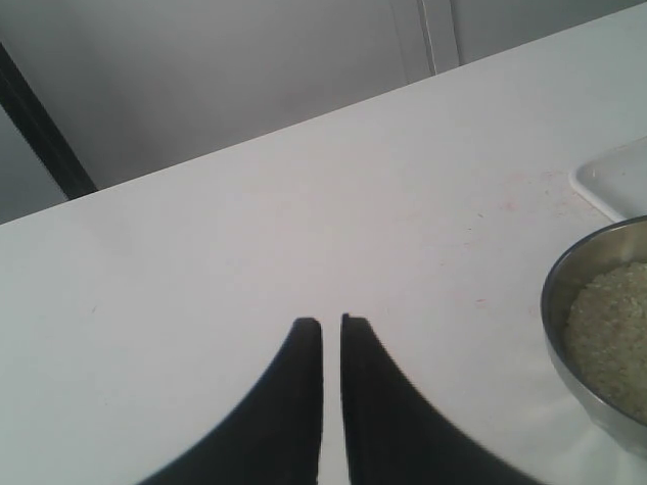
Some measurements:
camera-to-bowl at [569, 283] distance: 34.3 centimeters
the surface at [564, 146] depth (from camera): 50.6 centimeters
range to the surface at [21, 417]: 45.9 centimeters
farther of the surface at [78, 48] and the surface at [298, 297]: the surface at [78, 48]
